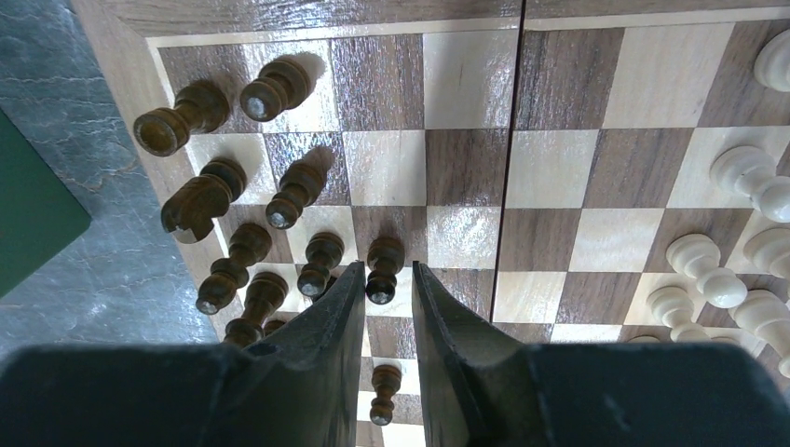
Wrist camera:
From fingertips to the standing dark pawn seen at <383, 265>, what's the distance? 0.008 m.
